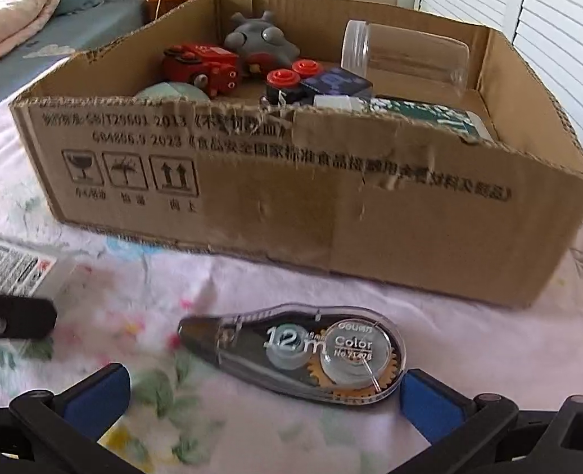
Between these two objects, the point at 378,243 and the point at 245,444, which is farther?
the point at 378,243

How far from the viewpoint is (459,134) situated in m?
0.126

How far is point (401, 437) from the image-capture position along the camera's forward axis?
0.440ft

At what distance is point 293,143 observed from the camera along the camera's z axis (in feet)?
0.469

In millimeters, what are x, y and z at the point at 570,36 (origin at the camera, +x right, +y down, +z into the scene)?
(387, -284, 437)

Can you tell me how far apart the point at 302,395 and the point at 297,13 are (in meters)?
0.314

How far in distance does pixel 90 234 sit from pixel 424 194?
0.164 m

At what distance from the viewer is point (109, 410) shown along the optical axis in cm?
10.6

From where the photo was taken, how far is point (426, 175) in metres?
0.138

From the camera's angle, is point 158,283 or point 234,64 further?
point 234,64

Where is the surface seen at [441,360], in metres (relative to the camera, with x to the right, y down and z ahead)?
(0.061, 0.048, 0.156)

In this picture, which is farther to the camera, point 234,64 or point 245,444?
point 234,64

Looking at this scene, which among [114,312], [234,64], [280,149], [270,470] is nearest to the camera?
[270,470]

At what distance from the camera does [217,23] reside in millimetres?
345

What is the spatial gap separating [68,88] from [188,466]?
0.633ft

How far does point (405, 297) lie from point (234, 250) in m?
0.078

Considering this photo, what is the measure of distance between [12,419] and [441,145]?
14.2 centimetres

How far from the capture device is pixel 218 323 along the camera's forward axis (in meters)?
0.162

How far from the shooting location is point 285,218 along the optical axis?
0.547 ft

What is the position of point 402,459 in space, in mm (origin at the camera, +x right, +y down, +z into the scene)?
(40, 77, 128)

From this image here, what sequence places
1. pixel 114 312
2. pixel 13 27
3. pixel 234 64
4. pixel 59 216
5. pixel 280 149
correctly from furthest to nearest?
pixel 13 27, pixel 234 64, pixel 59 216, pixel 114 312, pixel 280 149

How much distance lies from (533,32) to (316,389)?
665 millimetres

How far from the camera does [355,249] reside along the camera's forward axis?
0.554 ft
